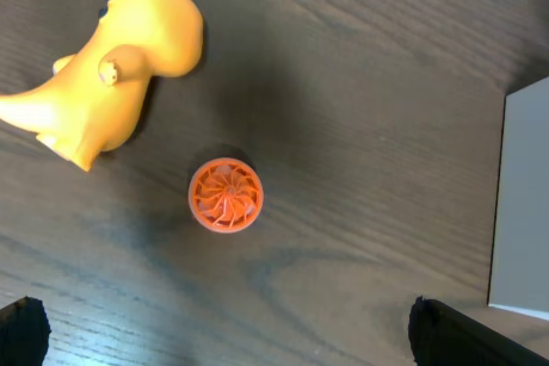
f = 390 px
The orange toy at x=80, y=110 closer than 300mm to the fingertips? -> yep
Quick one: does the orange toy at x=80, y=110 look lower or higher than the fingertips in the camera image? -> higher
